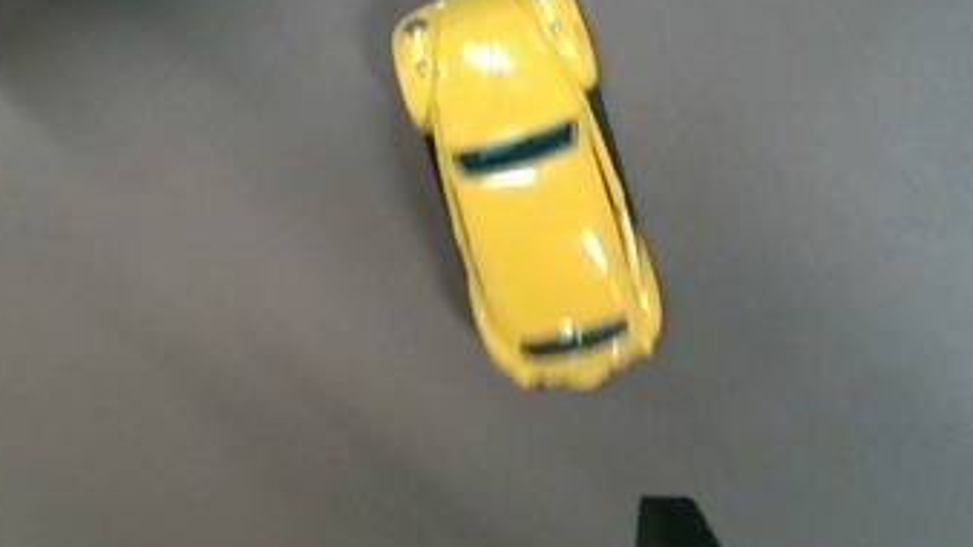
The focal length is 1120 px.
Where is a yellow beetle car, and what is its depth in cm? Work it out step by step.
Position in the image: (496, 59)
Endpoints: (449, 211), (618, 163)
Apparent size = √((618 − 449)² + (211 − 163)²) = 176 px
Actual size ≈ 4.2 cm
Depth = focal length × actual size ÷ apparent size = 1120 × 4.2 ÷ 176 = 26.7 cm
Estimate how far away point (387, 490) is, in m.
0.311
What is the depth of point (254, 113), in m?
0.291
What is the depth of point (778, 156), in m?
0.283
